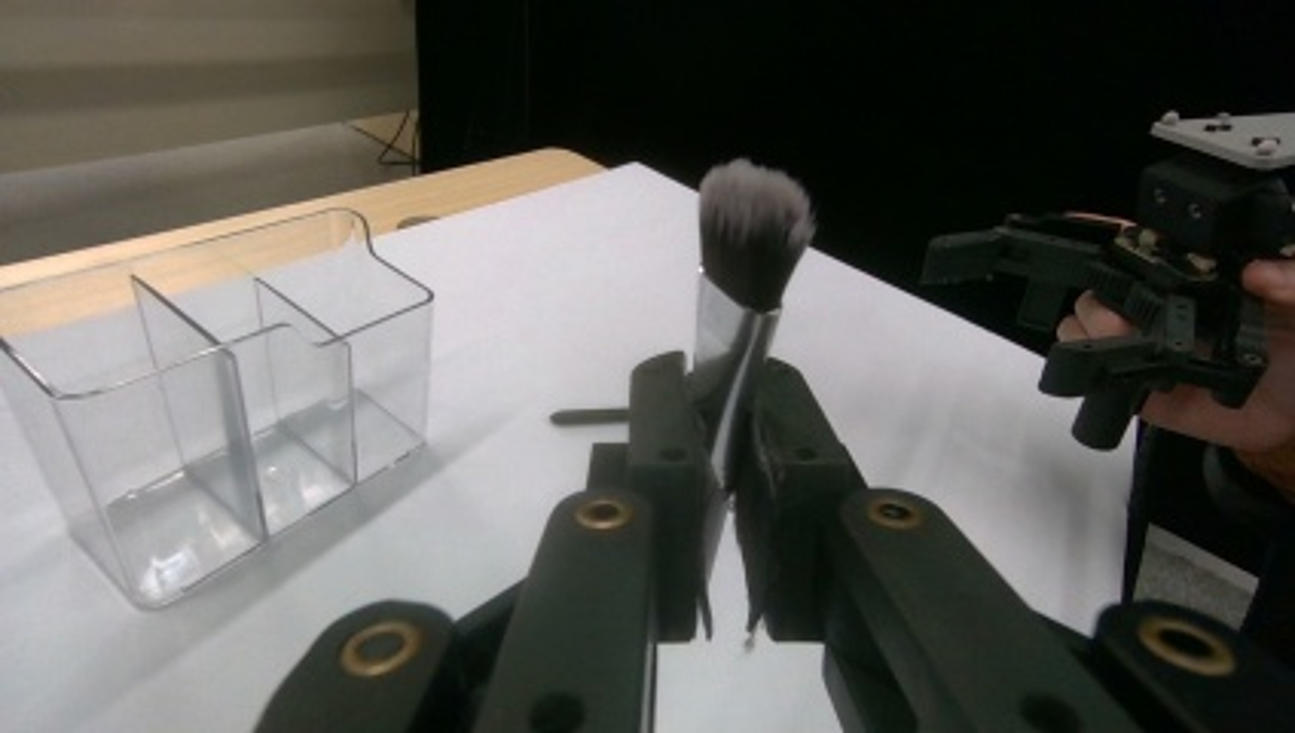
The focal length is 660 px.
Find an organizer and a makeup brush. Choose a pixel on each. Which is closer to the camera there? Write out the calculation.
Organizer: pixel (212, 361), depth ≈ 19.9 cm
Makeup brush: pixel (758, 215), depth ≈ 7.7 cm
Comparison: 7.7 < 19.9
Closer to the camera: makeup brush
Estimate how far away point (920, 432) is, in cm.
42.3
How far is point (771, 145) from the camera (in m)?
1.159
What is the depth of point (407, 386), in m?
0.287
